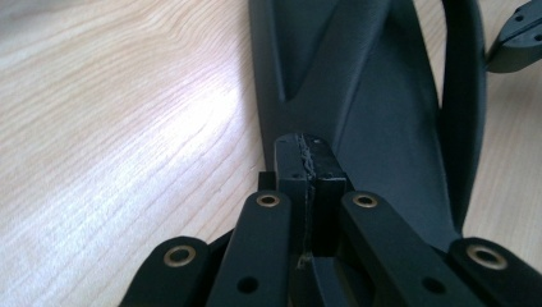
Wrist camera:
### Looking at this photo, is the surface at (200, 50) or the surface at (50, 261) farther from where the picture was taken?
Between the surface at (200, 50) and the surface at (50, 261), the one lying at greater depth is the surface at (200, 50).

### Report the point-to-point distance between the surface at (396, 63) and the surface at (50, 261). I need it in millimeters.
The actual distance between the surface at (396, 63) and the surface at (50, 261) is close to 206 mm.

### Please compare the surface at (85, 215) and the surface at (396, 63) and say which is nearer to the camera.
Comparing how far the surface at (85, 215) and the surface at (396, 63) are from the camera, the nearer is the surface at (85, 215).

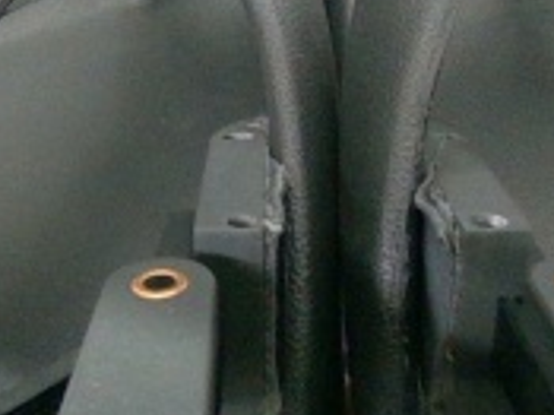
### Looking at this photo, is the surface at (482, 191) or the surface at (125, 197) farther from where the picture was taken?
Between the surface at (482, 191) and the surface at (125, 197), the one lying at greater depth is the surface at (125, 197).

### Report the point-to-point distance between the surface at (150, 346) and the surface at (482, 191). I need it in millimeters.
The actual distance between the surface at (150, 346) and the surface at (482, 191) is close to 44 mm.

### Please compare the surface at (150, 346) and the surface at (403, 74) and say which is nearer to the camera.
Comparing how far the surface at (150, 346) and the surface at (403, 74) are from the camera, the nearer is the surface at (150, 346).

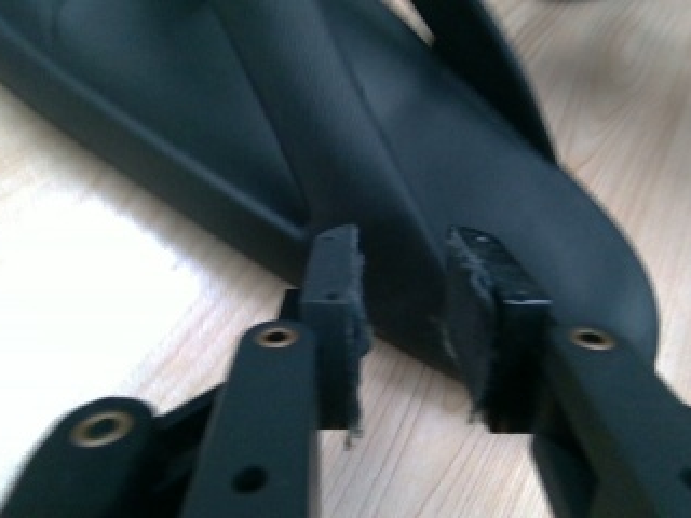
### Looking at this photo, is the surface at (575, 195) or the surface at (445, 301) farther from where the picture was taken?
Between the surface at (575, 195) and the surface at (445, 301), the one lying at greater depth is the surface at (575, 195).

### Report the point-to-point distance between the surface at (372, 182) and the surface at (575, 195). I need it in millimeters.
The actual distance between the surface at (372, 182) and the surface at (575, 195) is close to 112 mm.

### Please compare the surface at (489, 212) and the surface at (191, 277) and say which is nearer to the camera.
Comparing how far the surface at (489, 212) and the surface at (191, 277) are from the camera, the nearer is the surface at (191, 277).

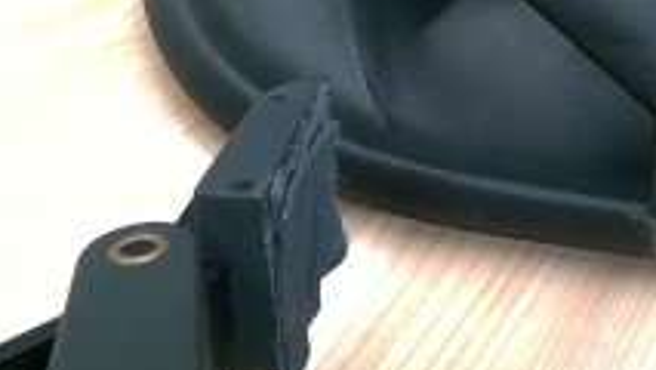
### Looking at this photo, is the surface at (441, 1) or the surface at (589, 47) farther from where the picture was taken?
Between the surface at (441, 1) and the surface at (589, 47), the one lying at greater depth is the surface at (441, 1).

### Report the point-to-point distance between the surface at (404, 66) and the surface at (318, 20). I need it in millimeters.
The actual distance between the surface at (404, 66) and the surface at (318, 20) is close to 26 mm.

